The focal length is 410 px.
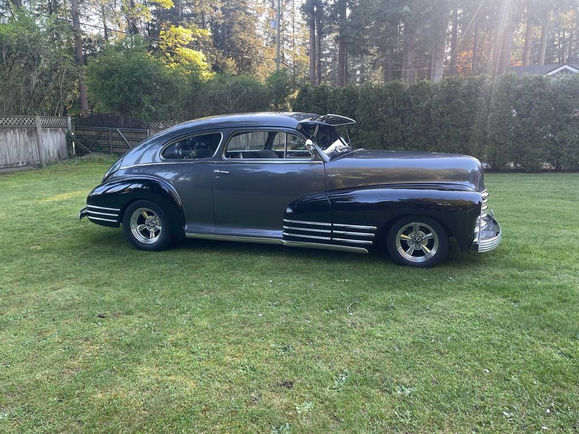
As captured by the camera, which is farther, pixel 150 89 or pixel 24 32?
pixel 150 89

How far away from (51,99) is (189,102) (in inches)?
225

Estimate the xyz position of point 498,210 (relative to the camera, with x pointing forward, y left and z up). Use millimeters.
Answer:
(7602, -3836, 121)

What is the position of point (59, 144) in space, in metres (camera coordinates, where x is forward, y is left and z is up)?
(16.89, 9.37, 2.93)

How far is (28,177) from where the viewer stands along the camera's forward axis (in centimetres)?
1341

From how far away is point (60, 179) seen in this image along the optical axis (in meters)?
12.7

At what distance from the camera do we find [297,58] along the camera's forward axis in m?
41.3

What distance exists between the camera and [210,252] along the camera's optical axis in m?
5.61

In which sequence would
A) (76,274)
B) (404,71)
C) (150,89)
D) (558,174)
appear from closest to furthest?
(76,274) < (558,174) < (150,89) < (404,71)

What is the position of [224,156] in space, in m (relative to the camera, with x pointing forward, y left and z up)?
(5.44, 0.85, 0.79)

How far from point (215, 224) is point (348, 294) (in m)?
2.25

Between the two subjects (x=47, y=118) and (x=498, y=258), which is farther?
(x=47, y=118)

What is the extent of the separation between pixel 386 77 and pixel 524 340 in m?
30.7

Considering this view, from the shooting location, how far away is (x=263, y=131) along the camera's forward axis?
5.40m

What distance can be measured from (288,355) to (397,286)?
167 centimetres

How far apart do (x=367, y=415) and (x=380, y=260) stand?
282 centimetres

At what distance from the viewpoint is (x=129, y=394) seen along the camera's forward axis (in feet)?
8.59

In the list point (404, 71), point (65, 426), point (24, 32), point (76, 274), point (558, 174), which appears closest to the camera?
point (65, 426)

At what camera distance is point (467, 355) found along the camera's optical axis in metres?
2.95

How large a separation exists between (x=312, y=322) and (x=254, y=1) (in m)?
39.8

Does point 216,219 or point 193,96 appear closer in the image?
point 216,219

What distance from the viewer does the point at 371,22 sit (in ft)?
81.4

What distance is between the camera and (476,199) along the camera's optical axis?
177 inches
